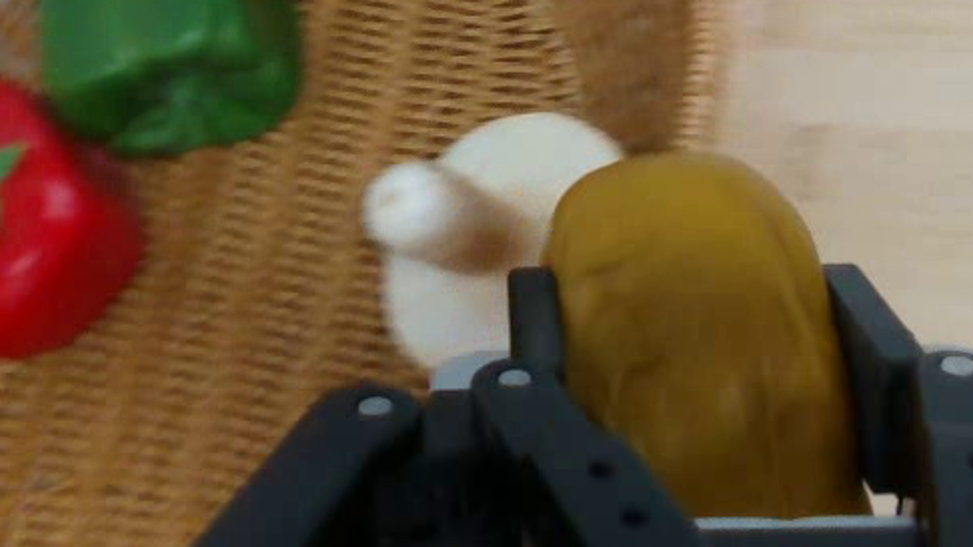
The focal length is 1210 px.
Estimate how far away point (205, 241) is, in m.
0.39
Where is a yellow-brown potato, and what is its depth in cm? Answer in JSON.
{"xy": [705, 327], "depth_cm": 17.0}
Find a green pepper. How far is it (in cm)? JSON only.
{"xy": [169, 5], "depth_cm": 33.9}
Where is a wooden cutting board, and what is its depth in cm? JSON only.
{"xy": [929, 35], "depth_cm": 36.0}
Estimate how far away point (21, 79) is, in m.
0.40
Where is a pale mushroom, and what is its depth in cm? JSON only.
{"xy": [481, 225], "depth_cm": 28.9}
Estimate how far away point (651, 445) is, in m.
0.16
